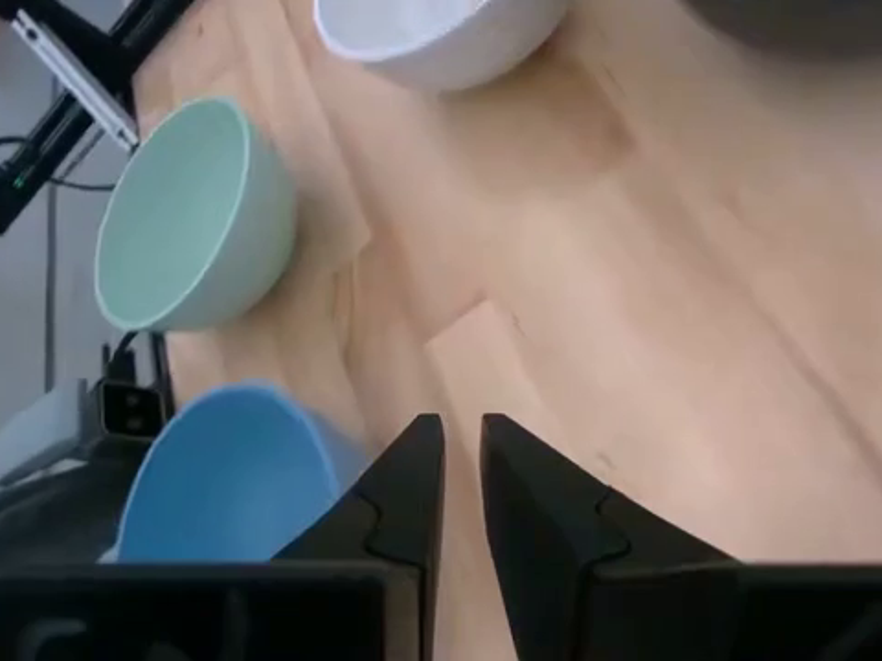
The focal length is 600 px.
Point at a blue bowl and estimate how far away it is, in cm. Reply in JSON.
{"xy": [247, 469], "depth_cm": 30.9}
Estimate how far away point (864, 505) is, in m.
0.19
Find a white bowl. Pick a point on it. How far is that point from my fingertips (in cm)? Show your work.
Where the fingertips would meet: at (471, 437), depth ~ 10.9 cm
White bowl: at (440, 44), depth ~ 25.8 cm
Forward = object depth - fingertip depth = 25.8 - 10.9 = 14.9 cm
Right of the fingertips ~ 0.1 cm
Down from the fingertips ~ -14.5 cm
Distance = sqrt(forward**2 + right**2 + down**2) = sqrt(14.9**2 + 0.1**2 + (-14.5)**2) = 20.8 cm
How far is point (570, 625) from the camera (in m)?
0.06
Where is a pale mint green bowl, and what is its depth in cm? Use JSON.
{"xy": [199, 226], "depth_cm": 41.4}
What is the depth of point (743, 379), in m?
0.22
